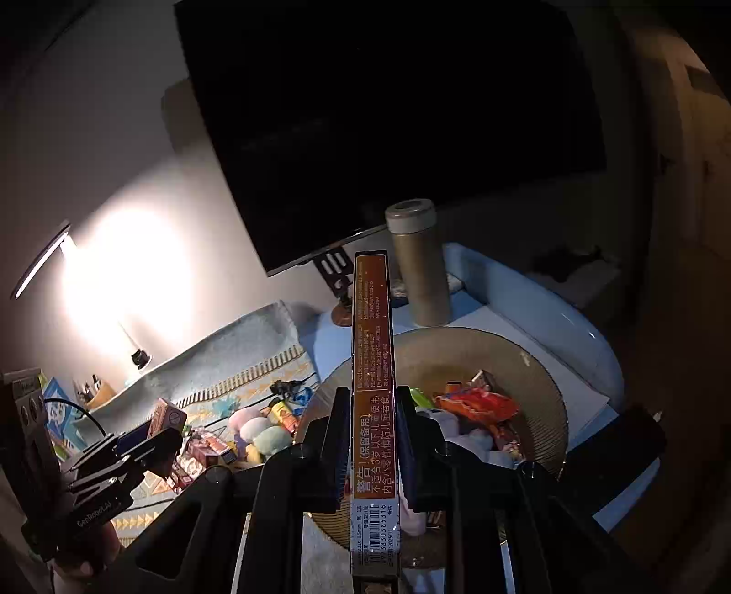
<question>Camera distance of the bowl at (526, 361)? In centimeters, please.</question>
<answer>Approximately 27 centimeters.</answer>
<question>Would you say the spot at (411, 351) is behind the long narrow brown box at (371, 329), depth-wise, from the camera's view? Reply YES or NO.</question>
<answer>YES</answer>
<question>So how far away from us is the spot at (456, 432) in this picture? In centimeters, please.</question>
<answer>About 24 centimeters from the camera.</answer>
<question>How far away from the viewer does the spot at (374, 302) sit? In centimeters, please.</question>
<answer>Roughly 13 centimeters from the viewpoint.</answer>
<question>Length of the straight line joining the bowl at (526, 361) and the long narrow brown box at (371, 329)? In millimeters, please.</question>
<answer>My estimate is 225 millimeters.</answer>
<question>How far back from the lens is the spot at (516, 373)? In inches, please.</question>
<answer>It's 11 inches away.</answer>
